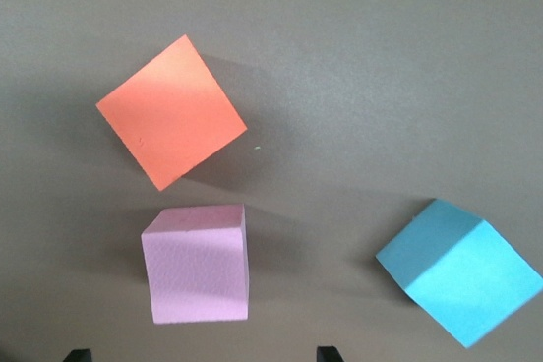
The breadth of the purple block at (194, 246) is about 2.4 in.
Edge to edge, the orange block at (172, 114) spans 2.4 in.
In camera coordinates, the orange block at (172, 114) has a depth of 8.1 in.
